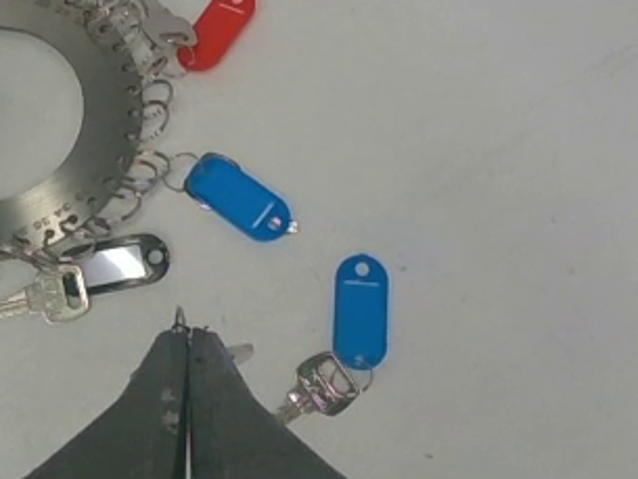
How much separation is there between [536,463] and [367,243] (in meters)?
0.111

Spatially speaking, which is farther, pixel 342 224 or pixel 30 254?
pixel 342 224

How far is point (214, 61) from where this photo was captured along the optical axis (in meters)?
0.367

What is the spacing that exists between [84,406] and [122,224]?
0.079 metres

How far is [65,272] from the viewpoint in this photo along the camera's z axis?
33.3 cm

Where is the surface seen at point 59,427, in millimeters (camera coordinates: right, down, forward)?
(-104, 76, 316)

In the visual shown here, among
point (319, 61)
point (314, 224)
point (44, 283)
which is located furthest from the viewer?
point (319, 61)

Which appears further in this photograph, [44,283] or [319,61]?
[319,61]

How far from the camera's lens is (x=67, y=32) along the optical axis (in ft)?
1.198

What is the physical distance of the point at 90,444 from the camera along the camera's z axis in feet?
0.293

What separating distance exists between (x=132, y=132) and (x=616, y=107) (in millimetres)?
219

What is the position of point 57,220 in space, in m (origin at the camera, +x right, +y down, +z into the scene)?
(-0.112, -0.008, 0.339)

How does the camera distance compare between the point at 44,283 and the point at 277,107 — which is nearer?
the point at 44,283

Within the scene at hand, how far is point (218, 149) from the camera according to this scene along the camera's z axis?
0.360m

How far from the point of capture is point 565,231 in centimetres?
37.2

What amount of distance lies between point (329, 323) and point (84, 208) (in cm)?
11.5

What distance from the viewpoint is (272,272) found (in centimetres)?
34.7

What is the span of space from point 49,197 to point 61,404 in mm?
89

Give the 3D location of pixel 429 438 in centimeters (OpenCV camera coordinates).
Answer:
(4.3, 8.0, 33.6)

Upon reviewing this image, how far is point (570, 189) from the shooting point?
378 mm

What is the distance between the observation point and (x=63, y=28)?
36.6 cm

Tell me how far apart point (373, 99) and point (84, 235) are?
143 mm

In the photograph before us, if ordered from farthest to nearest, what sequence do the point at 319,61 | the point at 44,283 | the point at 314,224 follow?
the point at 319,61
the point at 314,224
the point at 44,283
